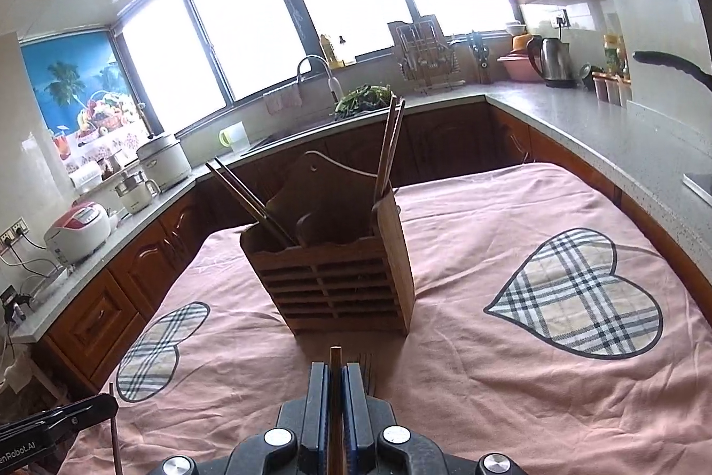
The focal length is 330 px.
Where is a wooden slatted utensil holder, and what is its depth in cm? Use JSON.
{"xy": [346, 278], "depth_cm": 30.8}
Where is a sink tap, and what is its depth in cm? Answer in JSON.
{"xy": [334, 85], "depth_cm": 149.7}
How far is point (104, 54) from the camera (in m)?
1.503
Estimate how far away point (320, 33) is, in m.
1.567
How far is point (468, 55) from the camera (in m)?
1.230
